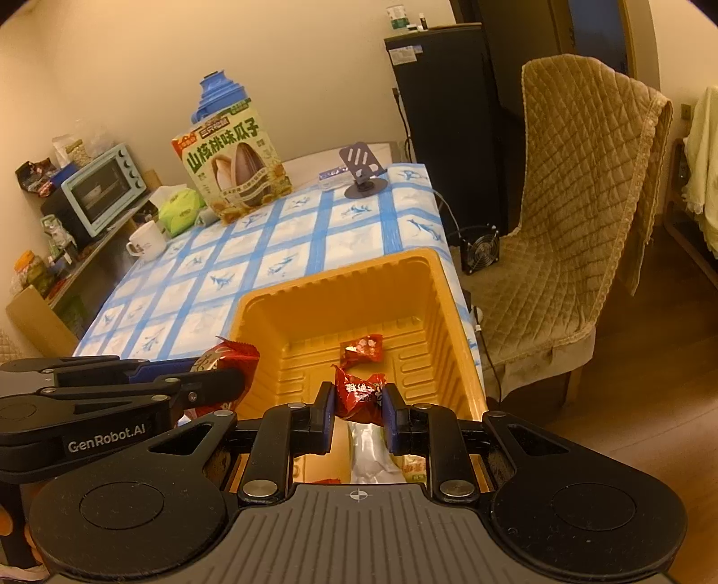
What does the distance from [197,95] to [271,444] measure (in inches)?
61.48

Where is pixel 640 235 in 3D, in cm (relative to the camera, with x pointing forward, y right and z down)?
(48.5, 56.8, -15.2)

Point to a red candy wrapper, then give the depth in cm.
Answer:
(361, 391), 13.4 cm

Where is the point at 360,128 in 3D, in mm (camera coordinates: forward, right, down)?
(1221, 10, -738)

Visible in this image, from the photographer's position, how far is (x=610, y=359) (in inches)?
37.81

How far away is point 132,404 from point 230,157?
2.227 ft

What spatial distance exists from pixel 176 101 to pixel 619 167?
1598mm

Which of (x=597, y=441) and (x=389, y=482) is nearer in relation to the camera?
(x=389, y=482)

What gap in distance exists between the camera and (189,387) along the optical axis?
0.485 feet

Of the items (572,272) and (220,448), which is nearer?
(220,448)

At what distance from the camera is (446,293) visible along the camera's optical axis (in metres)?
0.277

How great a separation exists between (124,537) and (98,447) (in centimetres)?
7.6

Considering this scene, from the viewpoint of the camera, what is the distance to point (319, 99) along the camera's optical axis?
1139 mm

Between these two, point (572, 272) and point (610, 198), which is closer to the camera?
point (610, 198)

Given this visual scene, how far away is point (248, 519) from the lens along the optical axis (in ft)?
0.157

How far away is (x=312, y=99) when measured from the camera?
113.7 cm

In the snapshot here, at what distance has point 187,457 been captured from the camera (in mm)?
62

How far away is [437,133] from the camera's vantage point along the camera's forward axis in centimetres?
93.1
